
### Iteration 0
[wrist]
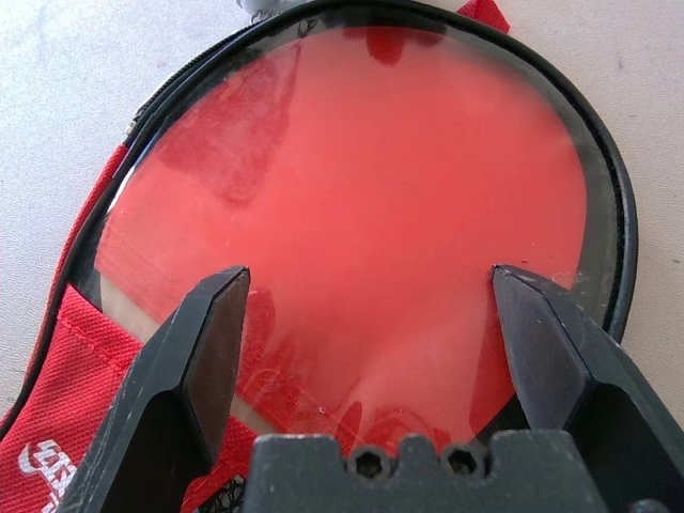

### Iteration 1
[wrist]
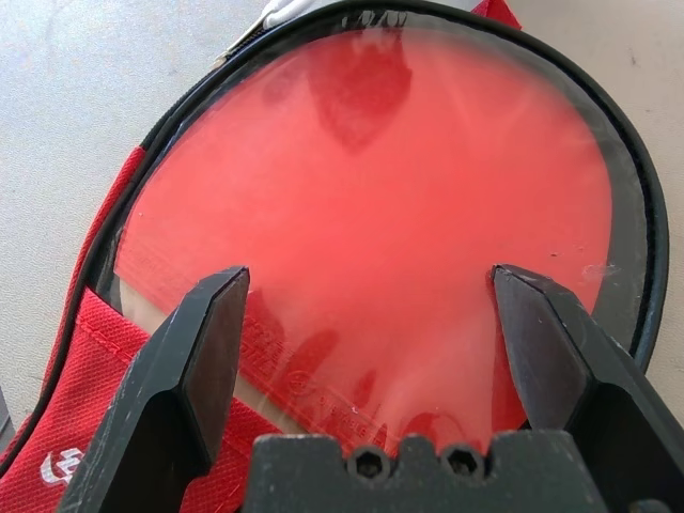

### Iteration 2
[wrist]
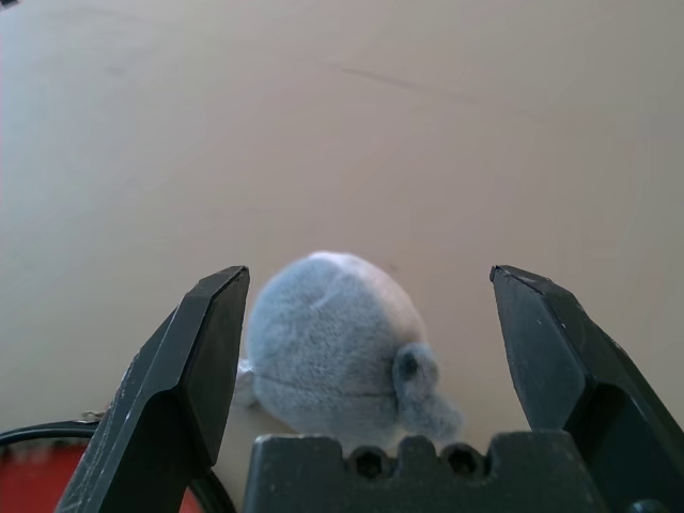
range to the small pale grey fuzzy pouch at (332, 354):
163 mm
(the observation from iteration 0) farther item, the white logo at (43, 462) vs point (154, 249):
point (154, 249)
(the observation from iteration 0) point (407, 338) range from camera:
124 mm
